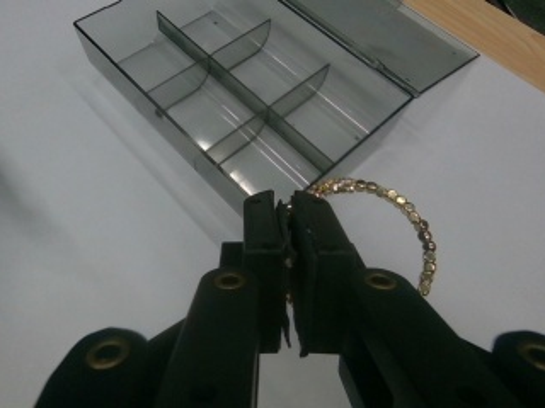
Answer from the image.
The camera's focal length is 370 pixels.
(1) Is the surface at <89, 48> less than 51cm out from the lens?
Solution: Yes.
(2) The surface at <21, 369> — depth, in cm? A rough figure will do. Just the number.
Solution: 18
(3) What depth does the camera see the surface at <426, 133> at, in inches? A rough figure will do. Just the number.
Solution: 11
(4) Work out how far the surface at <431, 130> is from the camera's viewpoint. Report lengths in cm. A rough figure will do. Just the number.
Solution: 28
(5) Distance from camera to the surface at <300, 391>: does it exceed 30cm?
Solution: No.
